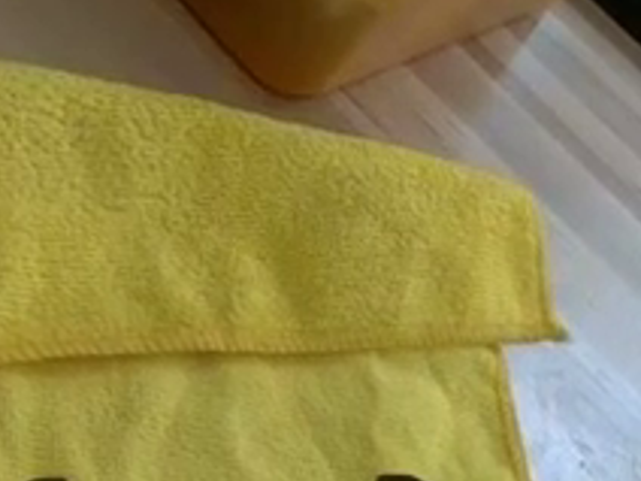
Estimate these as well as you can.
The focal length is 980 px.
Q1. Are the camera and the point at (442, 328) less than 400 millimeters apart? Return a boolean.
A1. True

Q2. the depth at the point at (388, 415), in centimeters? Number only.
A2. 26.9

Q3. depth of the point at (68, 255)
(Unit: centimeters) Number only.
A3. 23.5

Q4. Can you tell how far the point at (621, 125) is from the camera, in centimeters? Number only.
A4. 47.5

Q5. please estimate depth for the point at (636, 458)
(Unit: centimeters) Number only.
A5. 32.2

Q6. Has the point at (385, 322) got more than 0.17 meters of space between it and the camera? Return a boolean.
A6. True

